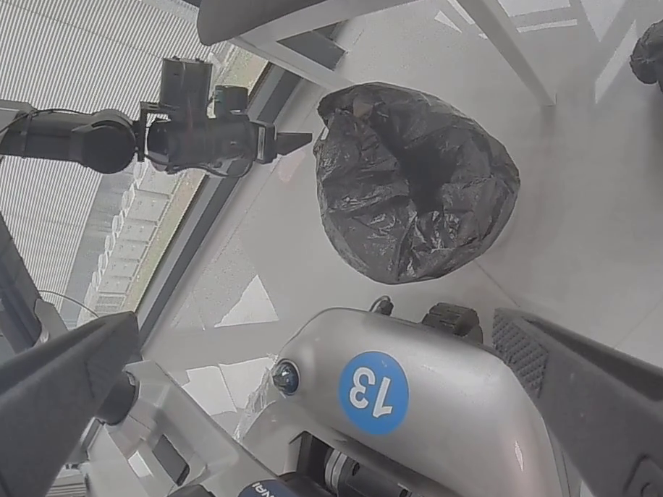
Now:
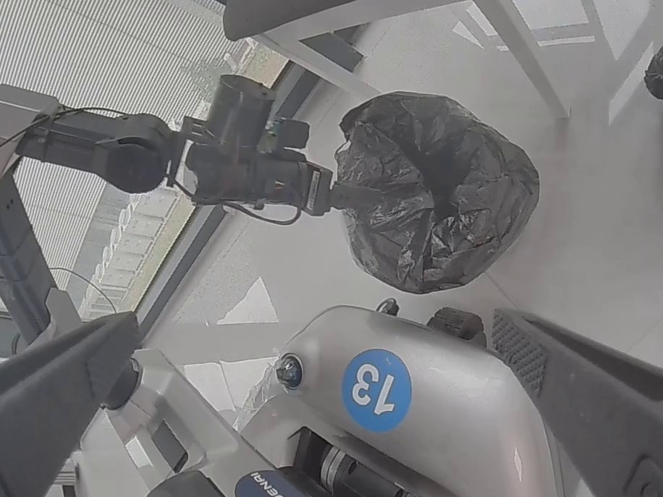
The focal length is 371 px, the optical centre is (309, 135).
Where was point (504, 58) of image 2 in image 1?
[487, 48]
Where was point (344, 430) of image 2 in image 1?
[344, 433]
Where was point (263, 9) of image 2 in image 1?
[238, 10]
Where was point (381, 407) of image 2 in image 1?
[379, 410]
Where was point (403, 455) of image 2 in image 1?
[404, 456]
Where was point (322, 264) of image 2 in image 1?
[315, 263]
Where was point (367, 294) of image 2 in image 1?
[359, 294]
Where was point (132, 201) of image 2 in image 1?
[124, 205]
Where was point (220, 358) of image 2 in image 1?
[219, 361]
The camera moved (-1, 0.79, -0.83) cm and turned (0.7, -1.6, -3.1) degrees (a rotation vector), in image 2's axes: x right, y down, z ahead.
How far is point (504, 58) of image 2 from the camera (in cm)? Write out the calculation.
Match in image 1: (487, 48)
Lens distortion: too large to triangulate
Depth by eye ≈ 64.3 cm
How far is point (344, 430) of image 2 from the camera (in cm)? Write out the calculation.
Match in image 1: (344, 433)
Lens distortion: too large to triangulate
Depth by eye ≈ 38.0 cm
